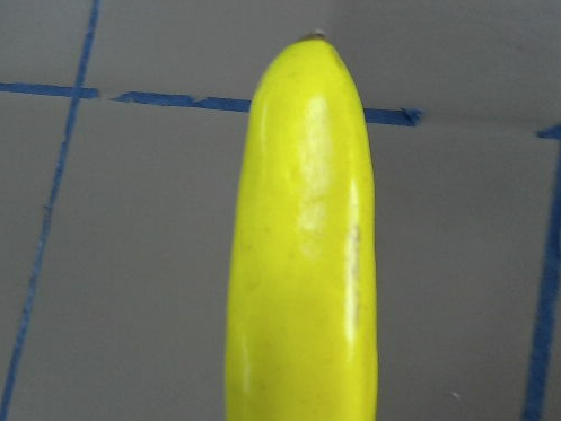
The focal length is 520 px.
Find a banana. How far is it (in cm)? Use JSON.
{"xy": [301, 364], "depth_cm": 13.3}
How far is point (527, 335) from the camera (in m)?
0.308
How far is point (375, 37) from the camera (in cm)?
37.5
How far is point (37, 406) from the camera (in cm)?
44.6
